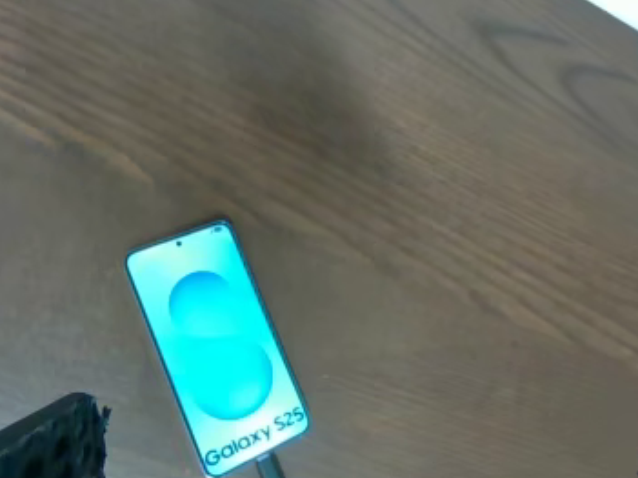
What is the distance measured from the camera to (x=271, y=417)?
0.37m

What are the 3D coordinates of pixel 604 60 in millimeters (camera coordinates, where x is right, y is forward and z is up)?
(285, 558, 178)

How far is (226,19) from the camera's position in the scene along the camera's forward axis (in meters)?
0.44

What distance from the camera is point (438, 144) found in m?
0.47

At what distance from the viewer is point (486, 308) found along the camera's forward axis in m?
0.45

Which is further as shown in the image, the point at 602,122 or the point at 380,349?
the point at 602,122

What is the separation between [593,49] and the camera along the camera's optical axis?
555mm

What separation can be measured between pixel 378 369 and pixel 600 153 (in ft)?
0.99

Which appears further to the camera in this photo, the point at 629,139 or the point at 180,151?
the point at 629,139

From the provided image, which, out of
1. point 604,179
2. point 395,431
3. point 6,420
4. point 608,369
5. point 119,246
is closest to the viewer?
point 6,420

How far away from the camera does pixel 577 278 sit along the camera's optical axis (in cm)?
48.2

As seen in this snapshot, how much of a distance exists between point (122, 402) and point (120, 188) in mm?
131

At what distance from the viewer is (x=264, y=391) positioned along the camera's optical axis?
37.4 centimetres

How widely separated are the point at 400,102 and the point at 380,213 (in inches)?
3.82

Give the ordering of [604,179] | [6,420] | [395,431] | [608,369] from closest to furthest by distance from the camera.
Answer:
[6,420] < [395,431] < [608,369] < [604,179]

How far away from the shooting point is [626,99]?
1.818 feet

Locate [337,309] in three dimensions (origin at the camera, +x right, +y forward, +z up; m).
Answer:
(0.014, 0.412, -0.049)

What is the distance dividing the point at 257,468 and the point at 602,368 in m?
0.29

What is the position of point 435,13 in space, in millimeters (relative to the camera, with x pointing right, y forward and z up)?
(102, 501, 196)

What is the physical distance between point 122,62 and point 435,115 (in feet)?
0.78

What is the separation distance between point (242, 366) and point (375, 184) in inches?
6.51

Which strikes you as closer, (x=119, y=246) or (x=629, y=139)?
(x=119, y=246)

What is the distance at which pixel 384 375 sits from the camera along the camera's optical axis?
41.1 centimetres
